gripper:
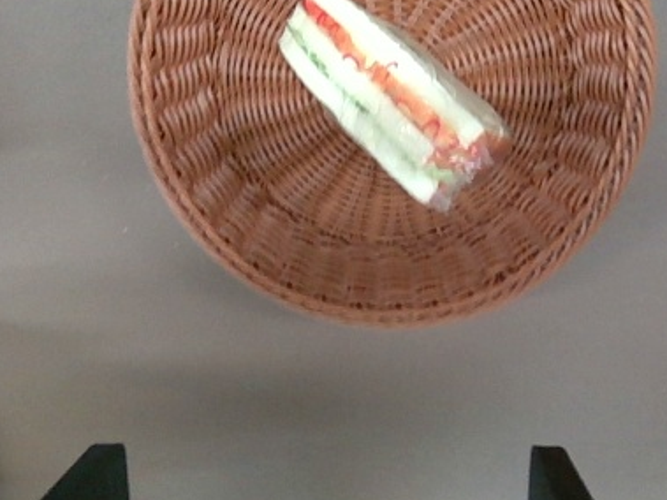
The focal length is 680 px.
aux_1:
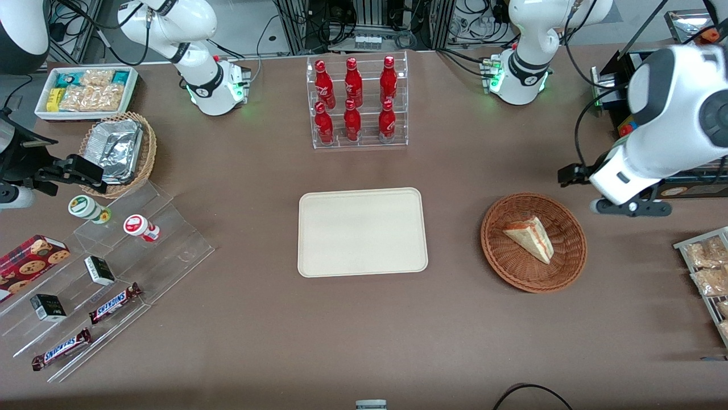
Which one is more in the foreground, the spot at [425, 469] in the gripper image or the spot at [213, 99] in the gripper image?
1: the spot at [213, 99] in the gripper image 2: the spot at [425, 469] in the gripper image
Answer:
1
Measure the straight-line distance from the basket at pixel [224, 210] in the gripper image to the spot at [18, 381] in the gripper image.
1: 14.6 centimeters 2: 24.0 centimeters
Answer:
2
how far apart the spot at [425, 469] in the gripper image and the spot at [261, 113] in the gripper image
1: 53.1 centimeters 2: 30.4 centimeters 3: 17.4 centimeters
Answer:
2
